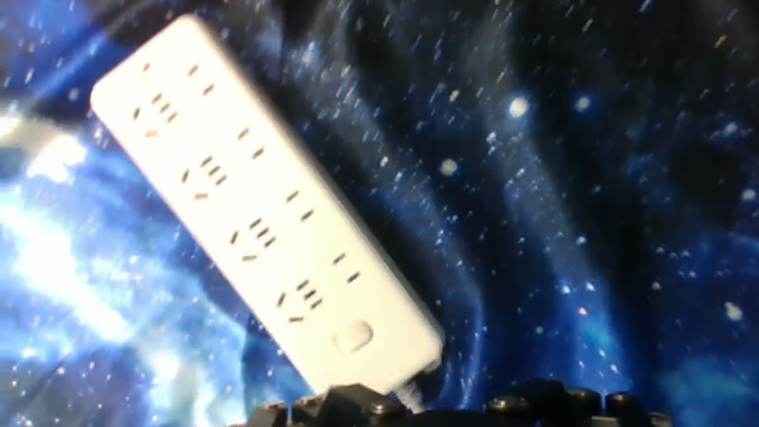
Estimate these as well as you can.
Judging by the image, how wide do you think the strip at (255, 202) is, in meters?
My estimate is 0.077 meters.
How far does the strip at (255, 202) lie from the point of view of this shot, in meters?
Estimated at 0.344 meters.
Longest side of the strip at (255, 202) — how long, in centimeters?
It's 22.7 centimeters long.
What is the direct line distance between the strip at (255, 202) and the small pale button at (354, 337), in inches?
Best guess: 3.5 inches.
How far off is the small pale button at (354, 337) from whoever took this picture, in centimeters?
It's roughly 34.7 centimeters from the lens.
